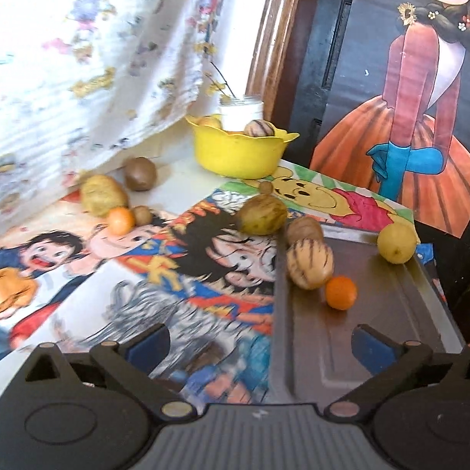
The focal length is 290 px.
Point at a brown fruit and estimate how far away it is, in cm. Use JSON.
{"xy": [303, 229], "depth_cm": 32.7}
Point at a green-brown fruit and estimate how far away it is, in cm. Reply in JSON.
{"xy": [261, 215], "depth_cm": 34.0}
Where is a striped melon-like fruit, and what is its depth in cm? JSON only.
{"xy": [310, 262], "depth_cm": 27.0}
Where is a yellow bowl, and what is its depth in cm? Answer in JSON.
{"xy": [237, 152], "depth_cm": 46.1}
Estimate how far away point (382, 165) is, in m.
0.793
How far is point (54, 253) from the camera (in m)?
0.250
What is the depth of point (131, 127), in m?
0.363
